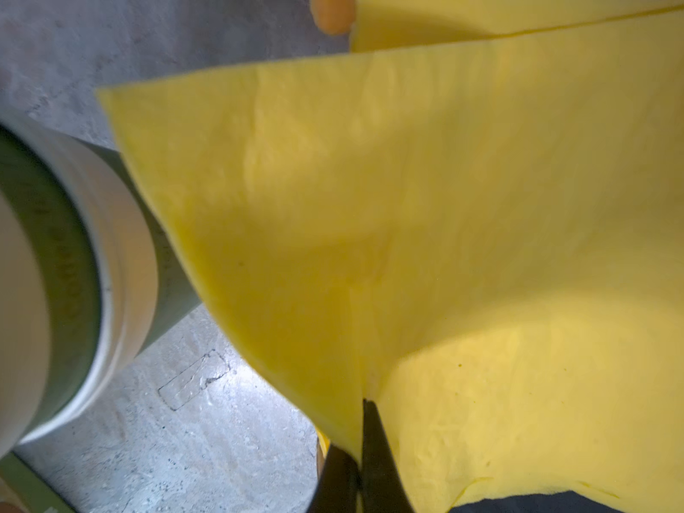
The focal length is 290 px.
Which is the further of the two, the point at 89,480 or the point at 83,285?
the point at 89,480

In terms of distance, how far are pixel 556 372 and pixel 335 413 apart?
0.116 metres

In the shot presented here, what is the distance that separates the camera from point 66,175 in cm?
7.2

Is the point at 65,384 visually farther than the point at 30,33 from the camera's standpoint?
No

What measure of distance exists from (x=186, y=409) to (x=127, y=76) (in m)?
0.205

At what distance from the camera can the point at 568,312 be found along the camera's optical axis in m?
0.127

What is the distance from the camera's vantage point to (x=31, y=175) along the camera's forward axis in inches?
2.62

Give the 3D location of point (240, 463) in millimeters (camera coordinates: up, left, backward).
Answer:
(-140, 73, -215)

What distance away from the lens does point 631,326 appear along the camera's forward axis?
12.5 cm

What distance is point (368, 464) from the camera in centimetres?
7.2

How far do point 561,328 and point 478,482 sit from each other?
92 mm

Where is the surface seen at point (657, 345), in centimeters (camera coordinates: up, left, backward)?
(-3.9, -14.6, -12.5)

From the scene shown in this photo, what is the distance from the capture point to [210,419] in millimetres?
211

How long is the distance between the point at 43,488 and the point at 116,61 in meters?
0.286

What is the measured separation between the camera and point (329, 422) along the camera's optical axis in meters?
0.082

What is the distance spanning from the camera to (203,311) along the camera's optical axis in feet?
0.647

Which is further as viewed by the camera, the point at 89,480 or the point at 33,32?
the point at 89,480

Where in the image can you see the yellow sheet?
[469,222]
